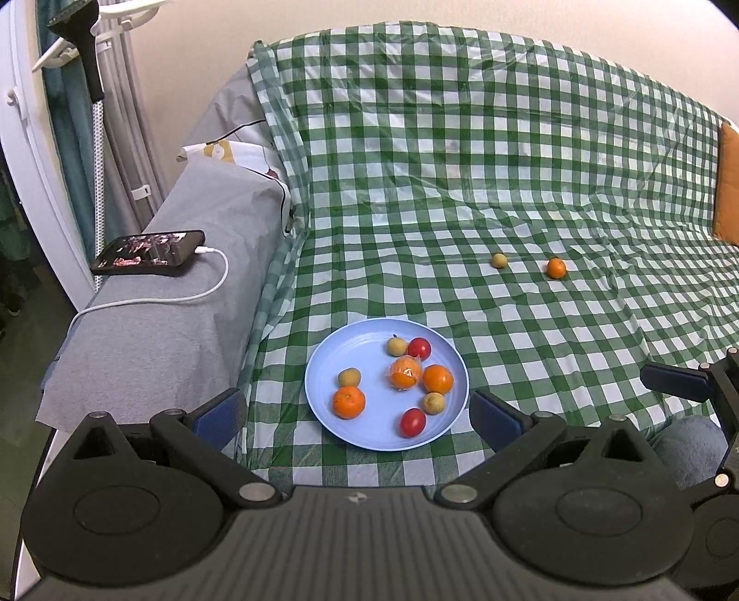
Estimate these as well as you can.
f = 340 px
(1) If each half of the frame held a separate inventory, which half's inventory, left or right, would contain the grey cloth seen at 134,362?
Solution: Left.
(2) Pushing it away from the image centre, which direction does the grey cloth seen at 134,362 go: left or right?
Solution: Left.
